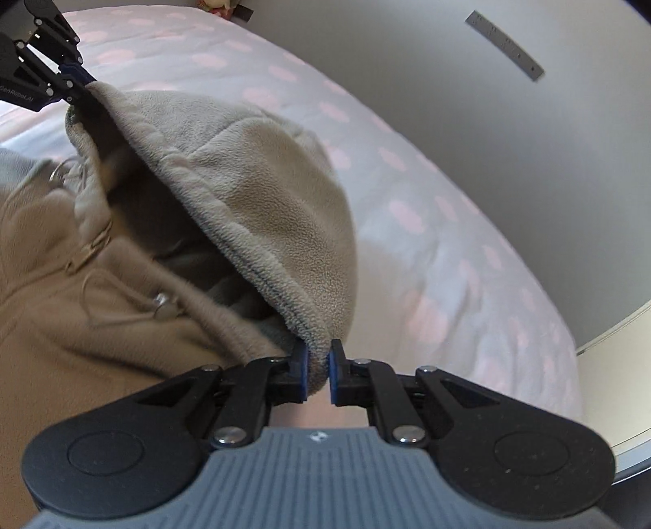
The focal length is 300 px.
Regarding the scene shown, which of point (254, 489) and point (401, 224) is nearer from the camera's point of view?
point (254, 489)

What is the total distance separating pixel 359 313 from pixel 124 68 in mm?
483

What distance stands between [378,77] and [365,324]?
4.345 feet

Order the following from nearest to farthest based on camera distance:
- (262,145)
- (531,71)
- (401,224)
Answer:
(262,145) < (401,224) < (531,71)

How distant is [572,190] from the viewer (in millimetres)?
1033

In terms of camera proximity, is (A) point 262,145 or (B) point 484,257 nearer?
(A) point 262,145

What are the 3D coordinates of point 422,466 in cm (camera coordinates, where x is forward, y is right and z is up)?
(4.9, 1.9, -3.7)

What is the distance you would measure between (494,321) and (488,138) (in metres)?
1.066

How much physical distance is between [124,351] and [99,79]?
399 millimetres

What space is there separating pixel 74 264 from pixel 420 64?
143.3 cm

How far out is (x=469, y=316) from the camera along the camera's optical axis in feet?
1.305

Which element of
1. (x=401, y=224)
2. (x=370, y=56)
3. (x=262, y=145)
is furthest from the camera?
(x=370, y=56)

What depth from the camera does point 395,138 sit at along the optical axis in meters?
0.647

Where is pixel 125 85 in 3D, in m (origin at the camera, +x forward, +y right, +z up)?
(0.291, -0.266, 0.258)

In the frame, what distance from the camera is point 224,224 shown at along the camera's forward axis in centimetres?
12.2

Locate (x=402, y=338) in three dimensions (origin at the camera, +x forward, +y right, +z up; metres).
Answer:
(0.302, 0.082, -0.063)

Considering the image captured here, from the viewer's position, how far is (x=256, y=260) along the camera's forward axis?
0.124m

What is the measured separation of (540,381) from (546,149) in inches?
44.15

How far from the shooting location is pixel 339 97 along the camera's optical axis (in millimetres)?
621

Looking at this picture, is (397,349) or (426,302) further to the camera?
(426,302)

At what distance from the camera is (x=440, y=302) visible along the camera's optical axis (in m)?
0.375

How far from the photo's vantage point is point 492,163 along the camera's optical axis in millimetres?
1165

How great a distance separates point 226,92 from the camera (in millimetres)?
394
